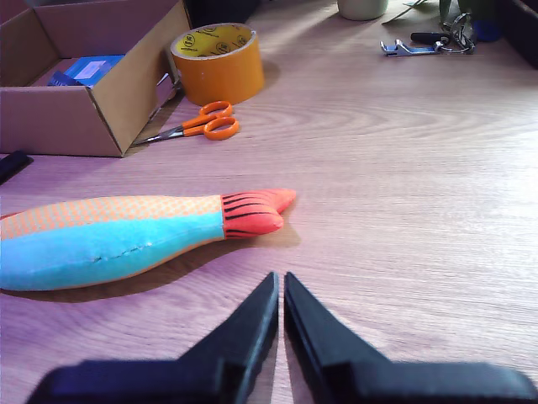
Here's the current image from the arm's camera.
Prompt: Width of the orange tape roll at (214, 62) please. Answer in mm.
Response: 81

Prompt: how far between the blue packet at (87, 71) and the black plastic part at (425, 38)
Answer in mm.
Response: 398

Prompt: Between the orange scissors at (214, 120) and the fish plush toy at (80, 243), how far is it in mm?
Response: 180

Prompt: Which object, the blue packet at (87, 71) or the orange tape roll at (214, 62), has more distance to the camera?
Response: blue packet

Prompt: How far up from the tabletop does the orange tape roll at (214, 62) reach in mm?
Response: 48

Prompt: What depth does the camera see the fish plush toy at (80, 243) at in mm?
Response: 211

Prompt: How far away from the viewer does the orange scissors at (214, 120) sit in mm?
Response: 353

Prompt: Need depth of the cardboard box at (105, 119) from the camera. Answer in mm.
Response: 319

